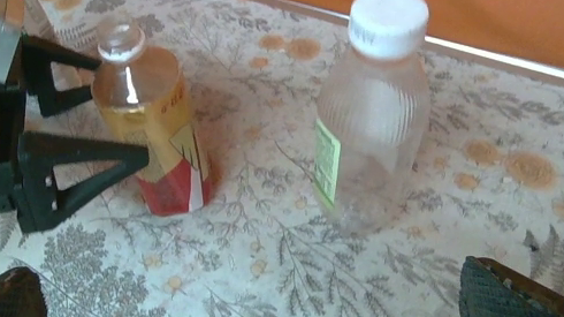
With a left-right mirroring error, which side of the gripper would the wide white cap at (121,38) show up on in the camera image, right or left?

right

Suppose the white bottle at (374,95) got nudged directly toward the wide white cap at (121,38). Would it move to the right or left in the image?

left

With the camera's rightward direction counted as positive, is the sideways correction the gripper needs to line up with the white bottle at (374,95) negative or positive?

positive

